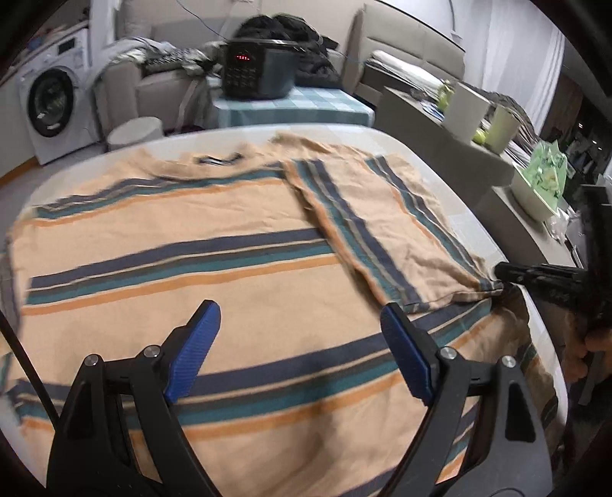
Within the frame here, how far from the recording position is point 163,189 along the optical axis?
0.242 metres

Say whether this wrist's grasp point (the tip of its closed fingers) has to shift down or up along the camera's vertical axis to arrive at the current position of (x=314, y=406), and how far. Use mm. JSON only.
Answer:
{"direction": "down", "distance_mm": 76}

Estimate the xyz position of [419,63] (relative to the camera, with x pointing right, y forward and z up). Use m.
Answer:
(1.498, 2.053, 2.243)

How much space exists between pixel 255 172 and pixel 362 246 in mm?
158

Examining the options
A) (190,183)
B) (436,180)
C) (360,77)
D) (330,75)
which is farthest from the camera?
(360,77)

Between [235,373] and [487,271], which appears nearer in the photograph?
[235,373]

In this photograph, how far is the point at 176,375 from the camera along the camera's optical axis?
2.44 inches

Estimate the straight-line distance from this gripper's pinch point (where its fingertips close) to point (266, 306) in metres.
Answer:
0.051

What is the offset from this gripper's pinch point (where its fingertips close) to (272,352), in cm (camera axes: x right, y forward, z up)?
(-1.9, 1.9, -4.2)

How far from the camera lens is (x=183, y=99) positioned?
1093 mm

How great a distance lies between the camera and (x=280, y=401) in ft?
0.426

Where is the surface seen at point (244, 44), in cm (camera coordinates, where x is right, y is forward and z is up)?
(-19.5, 59.9, 69.5)

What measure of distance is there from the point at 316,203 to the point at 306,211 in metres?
0.015

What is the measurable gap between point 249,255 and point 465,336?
0.225 m

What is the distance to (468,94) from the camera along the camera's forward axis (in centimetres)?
38.7

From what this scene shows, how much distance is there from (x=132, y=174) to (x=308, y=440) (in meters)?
0.344

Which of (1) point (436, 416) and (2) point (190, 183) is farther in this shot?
(2) point (190, 183)

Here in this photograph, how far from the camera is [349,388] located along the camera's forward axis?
0.464 feet

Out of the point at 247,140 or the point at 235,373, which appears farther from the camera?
the point at 247,140

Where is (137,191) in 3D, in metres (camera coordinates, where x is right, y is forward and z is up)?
(-0.195, 0.230, 0.060)

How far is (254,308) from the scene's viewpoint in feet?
0.560

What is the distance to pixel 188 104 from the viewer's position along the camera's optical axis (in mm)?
1111

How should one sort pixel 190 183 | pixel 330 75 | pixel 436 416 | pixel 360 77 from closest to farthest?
pixel 436 416
pixel 190 183
pixel 330 75
pixel 360 77

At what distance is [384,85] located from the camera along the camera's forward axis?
178.9cm

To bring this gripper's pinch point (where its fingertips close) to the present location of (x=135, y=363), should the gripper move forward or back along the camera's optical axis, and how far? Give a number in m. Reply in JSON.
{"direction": "back", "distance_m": 0.072}

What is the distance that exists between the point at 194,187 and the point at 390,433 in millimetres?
308

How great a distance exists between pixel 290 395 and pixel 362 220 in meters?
0.188
